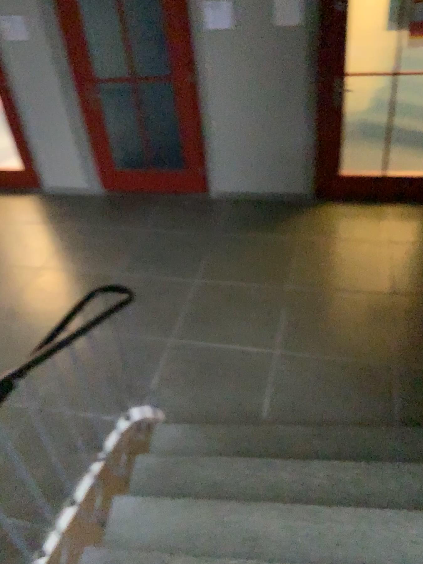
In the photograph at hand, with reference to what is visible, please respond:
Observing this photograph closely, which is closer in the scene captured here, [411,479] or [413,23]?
[411,479]

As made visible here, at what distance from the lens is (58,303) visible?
13.0 feet

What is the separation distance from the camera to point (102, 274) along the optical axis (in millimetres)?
4205

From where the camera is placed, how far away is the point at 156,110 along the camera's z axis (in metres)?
4.69

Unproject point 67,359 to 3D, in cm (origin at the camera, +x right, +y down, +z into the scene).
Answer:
(-96, 52, 340)

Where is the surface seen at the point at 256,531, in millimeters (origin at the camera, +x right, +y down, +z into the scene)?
(170, 954, 1941)

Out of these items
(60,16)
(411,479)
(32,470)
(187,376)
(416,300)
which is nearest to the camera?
(411,479)

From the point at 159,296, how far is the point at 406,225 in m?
2.20

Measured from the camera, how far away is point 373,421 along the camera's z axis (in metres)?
2.78

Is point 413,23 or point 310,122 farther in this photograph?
point 310,122

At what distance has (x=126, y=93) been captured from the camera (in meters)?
4.67

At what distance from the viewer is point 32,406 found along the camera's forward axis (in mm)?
3069

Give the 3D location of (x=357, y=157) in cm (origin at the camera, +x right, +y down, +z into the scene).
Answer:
(133, -114, 462)

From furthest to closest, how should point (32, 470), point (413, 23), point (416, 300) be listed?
1. point (413, 23)
2. point (416, 300)
3. point (32, 470)

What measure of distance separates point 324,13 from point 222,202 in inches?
71.5

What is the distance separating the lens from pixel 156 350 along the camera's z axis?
11.3ft

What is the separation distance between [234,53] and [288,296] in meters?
2.05

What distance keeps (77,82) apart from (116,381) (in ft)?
9.63

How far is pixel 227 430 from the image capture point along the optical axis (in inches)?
107

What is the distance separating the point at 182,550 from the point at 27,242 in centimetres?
359

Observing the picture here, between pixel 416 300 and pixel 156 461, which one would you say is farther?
pixel 416 300

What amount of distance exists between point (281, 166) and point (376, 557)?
11.7ft

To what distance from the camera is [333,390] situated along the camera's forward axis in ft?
9.95
